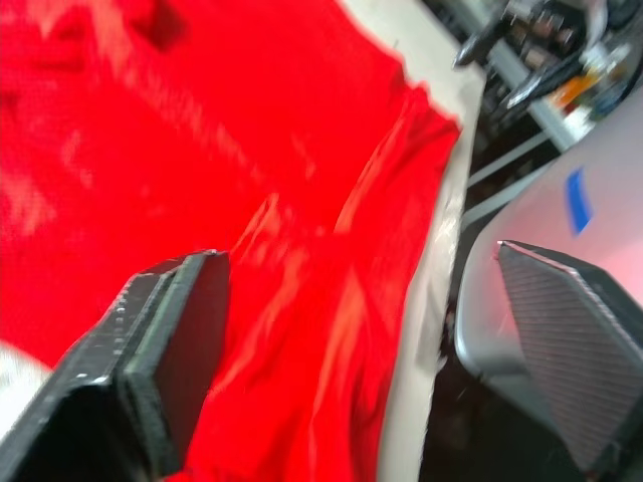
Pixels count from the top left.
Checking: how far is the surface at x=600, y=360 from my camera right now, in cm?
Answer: 6.3 cm.
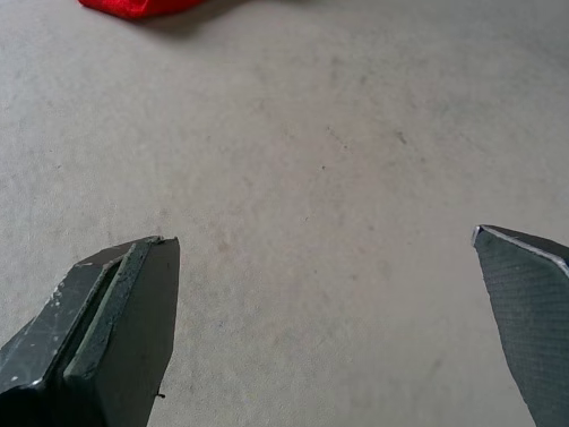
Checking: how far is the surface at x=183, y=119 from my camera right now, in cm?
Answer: 19.0 cm.
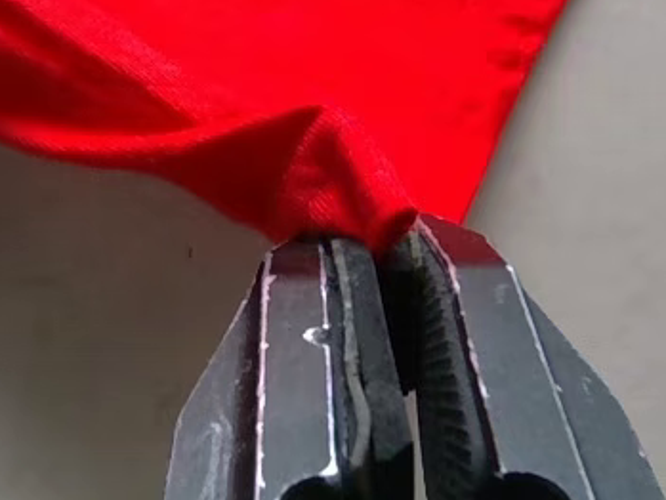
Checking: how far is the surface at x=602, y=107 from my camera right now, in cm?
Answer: 15.8 cm.
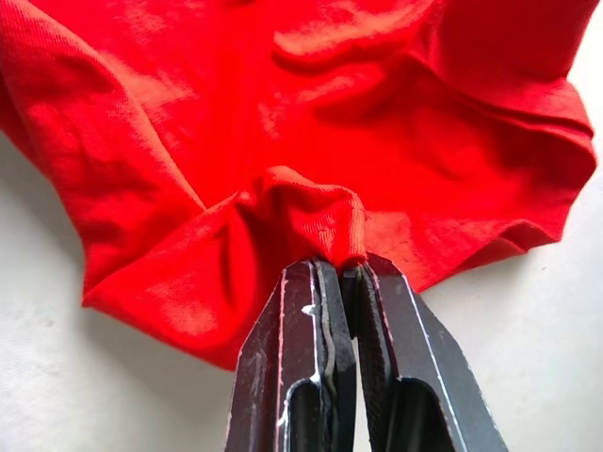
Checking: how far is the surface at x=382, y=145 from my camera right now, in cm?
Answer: 13.9 cm.
